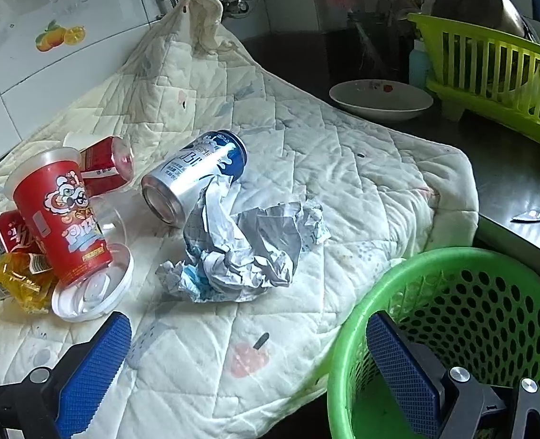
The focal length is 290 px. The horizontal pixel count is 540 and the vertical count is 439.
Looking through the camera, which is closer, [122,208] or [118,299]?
[118,299]

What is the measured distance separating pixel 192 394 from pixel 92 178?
0.313m

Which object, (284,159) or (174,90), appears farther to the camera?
(174,90)

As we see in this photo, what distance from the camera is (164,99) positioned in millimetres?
437

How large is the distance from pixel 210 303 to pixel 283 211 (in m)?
0.090

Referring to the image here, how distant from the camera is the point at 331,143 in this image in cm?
36.8

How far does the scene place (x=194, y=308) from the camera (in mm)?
214

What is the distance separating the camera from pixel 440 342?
1.097 ft

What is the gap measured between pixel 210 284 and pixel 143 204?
198 mm

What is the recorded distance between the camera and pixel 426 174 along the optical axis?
11.38 inches

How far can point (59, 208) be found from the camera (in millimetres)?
203

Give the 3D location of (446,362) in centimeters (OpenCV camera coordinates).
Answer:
(27.2, 20.9, 34.6)

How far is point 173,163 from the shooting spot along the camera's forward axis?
26.6 cm

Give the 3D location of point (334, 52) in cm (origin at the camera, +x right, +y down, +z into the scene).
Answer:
(15.5, -38.8, 59.3)

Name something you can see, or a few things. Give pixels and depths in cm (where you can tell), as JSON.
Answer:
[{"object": "white bowl", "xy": [380, 98], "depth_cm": 49.4}, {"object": "lime dish rack", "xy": [533, 84]}, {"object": "white plastic lid", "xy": [95, 294], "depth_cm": 22.8}, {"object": "crumpled paper", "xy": [242, 251], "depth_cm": 20.4}, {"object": "red cup", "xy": [61, 218], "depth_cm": 20.4}, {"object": "green basket", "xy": [494, 329]}]

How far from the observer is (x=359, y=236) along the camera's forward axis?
245 mm

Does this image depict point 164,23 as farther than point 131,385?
Yes

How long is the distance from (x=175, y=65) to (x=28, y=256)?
374 mm
